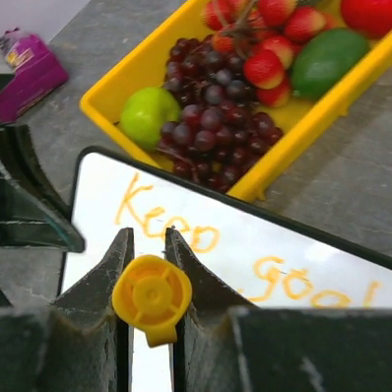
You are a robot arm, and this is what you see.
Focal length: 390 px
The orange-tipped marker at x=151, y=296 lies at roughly 7.9 cm from the camera.
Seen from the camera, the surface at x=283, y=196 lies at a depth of 40.4 cm.
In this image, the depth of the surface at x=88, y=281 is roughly 9.4 cm.
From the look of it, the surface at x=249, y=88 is 42.0 cm from the camera.
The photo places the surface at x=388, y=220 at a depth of 36.7 cm.
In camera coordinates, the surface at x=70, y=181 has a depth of 49.1 cm.
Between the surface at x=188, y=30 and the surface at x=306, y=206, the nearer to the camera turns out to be the surface at x=306, y=206.
